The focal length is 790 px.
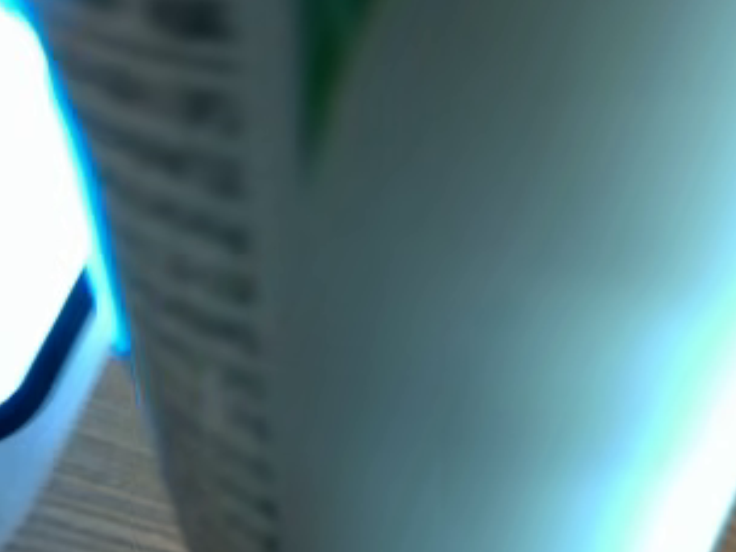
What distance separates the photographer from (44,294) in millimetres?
159

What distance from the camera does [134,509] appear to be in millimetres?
233

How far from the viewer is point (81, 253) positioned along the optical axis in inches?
6.41

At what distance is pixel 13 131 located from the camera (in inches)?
6.05

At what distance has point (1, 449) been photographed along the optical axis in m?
0.16

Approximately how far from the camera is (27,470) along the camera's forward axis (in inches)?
6.35

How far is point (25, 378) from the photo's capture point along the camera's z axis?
0.517 ft

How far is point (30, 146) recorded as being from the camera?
155mm

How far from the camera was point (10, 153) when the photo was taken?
154 mm
